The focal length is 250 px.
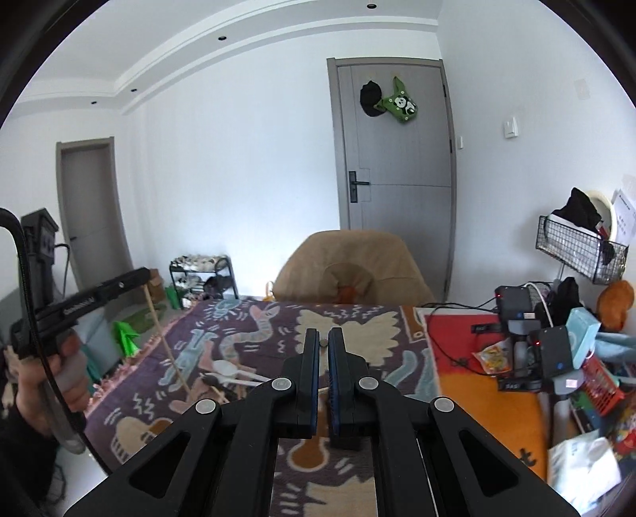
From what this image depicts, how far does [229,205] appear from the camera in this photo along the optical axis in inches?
75.98

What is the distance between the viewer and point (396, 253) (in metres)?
0.76

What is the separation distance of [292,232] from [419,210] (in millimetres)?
992

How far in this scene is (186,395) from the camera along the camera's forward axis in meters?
0.39

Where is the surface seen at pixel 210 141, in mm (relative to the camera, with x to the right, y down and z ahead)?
(-956, -1137, 1725)

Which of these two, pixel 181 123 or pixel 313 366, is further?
pixel 181 123

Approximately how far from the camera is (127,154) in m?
1.88

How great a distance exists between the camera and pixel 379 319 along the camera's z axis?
0.61 m

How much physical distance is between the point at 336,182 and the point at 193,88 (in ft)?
5.43

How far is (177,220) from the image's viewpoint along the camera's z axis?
208.3 centimetres

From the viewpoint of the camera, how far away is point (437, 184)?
61.20 inches

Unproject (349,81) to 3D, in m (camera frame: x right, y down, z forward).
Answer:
(0.198, -1.392, 1.367)

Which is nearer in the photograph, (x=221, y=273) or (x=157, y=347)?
(x=157, y=347)

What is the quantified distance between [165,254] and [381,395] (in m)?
2.82

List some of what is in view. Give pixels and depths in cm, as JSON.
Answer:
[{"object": "patterned purple tablecloth", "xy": [239, 321], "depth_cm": 64.4}, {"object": "orange mat", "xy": [469, 393], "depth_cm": 34.9}]

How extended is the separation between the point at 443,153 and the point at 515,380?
166.7cm

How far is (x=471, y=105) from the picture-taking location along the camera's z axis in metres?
0.97

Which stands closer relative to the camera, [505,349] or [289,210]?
[505,349]
